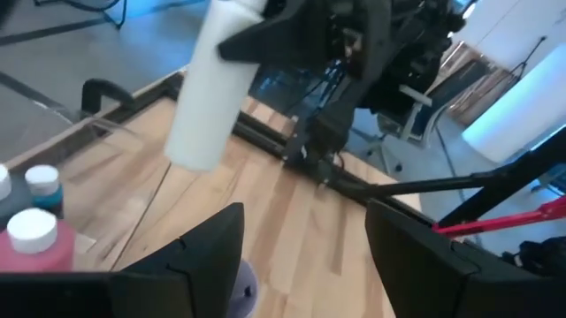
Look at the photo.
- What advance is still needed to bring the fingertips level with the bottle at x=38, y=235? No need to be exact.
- 8 cm
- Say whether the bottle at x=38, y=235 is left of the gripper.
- yes
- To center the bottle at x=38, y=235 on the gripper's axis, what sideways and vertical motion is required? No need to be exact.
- left by 19 cm, then down by 6 cm
